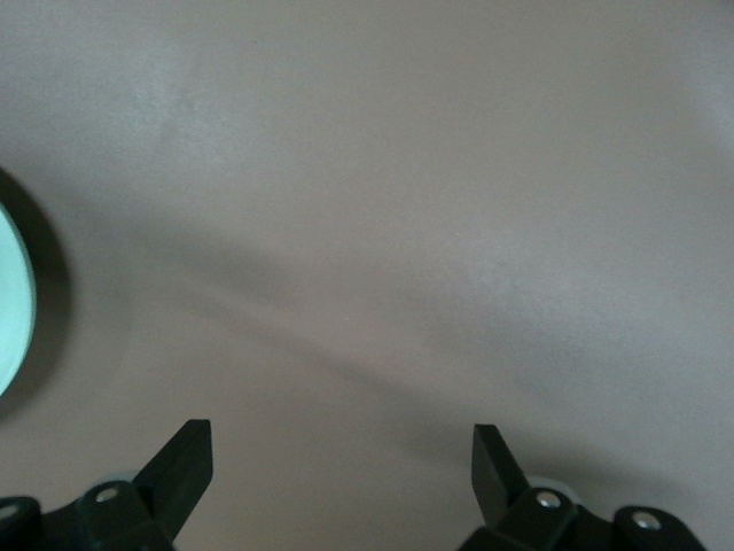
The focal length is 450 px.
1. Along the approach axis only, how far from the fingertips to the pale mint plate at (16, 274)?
Looks like 10.2 centimetres.
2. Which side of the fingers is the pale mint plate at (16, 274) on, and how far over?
That's 20.0 centimetres to the left.
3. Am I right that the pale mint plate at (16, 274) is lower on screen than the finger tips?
No.
